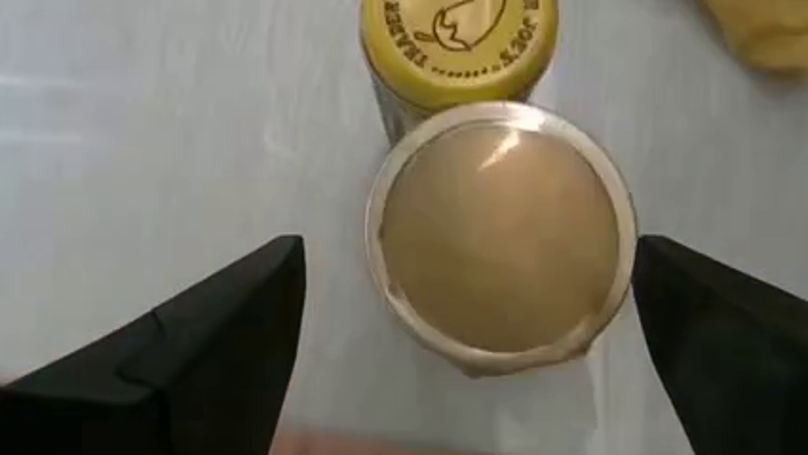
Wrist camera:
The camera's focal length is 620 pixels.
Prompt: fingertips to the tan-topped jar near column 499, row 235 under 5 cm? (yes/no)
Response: yes

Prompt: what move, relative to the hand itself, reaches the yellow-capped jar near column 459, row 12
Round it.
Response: It needs 0 cm left, 4 cm up and 5 cm forward.

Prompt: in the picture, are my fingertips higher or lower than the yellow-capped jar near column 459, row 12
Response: The fingertips are lower in the picture.

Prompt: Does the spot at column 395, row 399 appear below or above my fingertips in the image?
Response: In the image, the spot at column 395, row 399 is below the fingertips.

